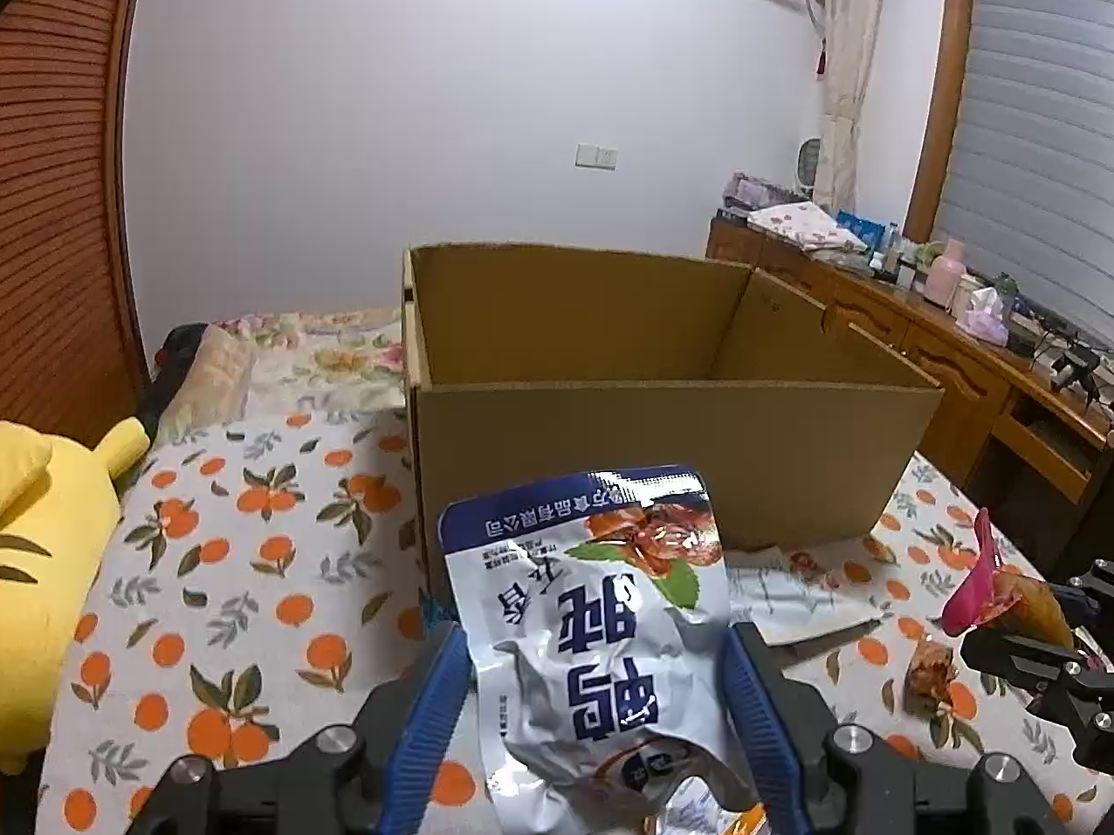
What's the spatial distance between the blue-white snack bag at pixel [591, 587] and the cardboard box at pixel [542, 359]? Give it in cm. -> 34.8 centimeters
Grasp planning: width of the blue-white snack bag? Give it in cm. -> 5.5 centimeters
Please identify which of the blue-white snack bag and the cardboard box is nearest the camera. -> the blue-white snack bag
